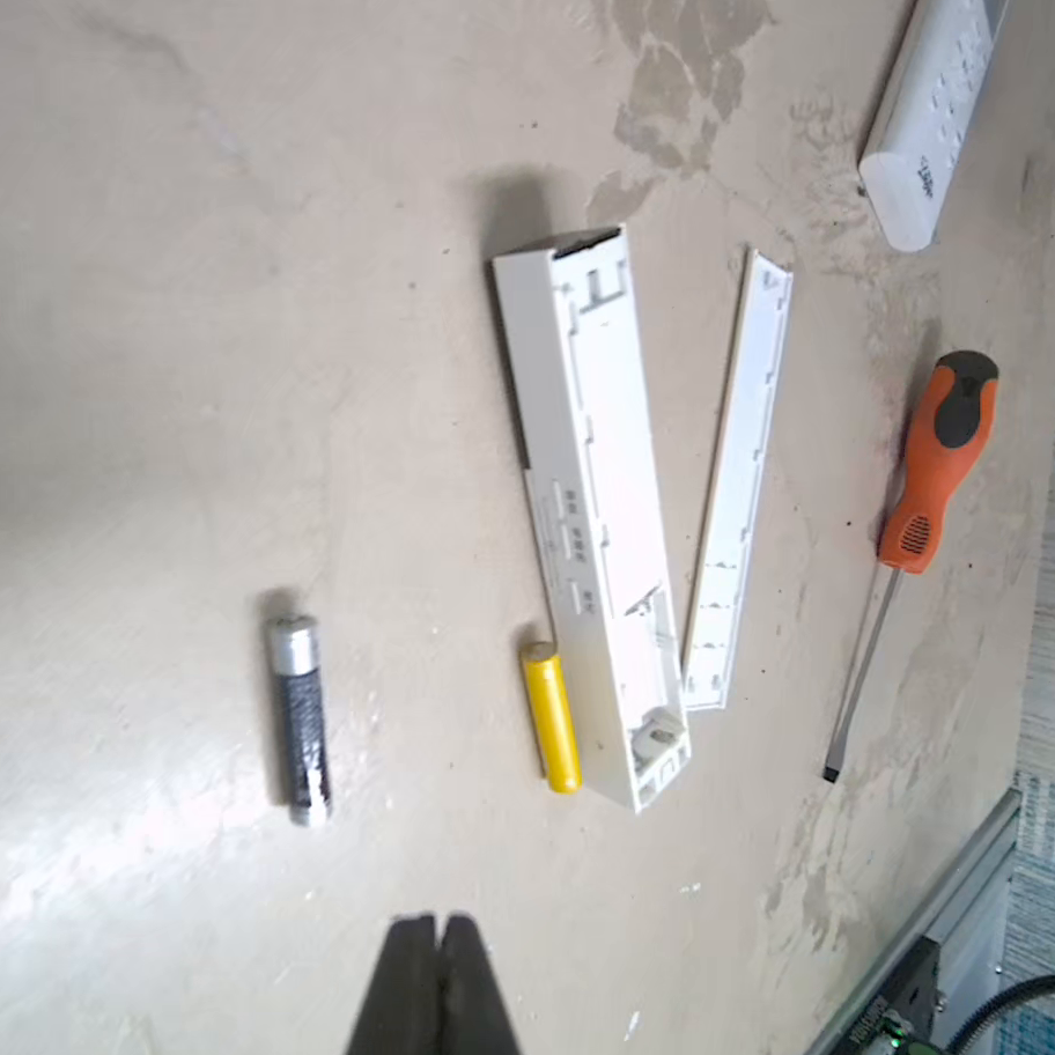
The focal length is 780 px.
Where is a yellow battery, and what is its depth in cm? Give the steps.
Pixel: (543, 668)
Opposite edges: (537, 642), (567, 793)
Size in the image = √((567 - 537)² + (793 - 642)²) = 154 px
Actual size ≈ 4.4 cm
Distance = focal length · actual size / size in the image = 780 · 4.4 / 154 = 22.3 cm
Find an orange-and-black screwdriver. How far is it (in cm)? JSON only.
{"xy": [952, 421], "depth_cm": 35.9}
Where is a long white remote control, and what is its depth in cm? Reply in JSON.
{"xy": [936, 80], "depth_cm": 31.2}
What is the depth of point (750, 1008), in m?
0.35
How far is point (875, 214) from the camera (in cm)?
33.1
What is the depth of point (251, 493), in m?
0.16
